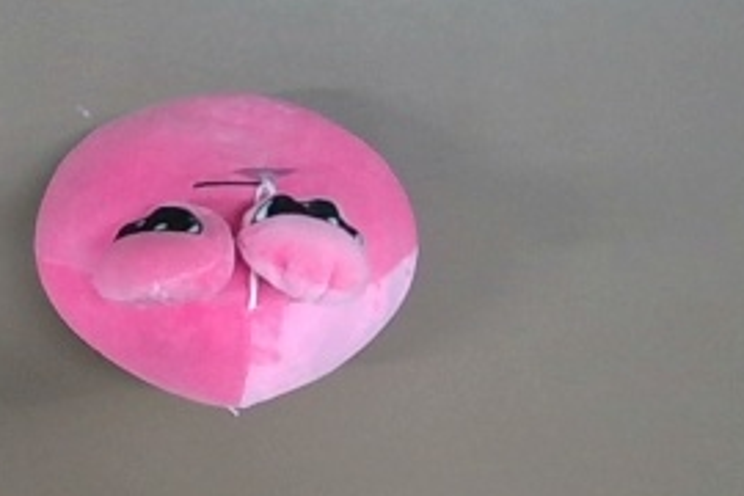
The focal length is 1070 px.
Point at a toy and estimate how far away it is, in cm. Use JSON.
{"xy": [227, 246], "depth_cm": 43.6}
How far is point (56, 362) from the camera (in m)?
0.625
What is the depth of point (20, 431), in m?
0.632
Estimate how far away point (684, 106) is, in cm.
60.0
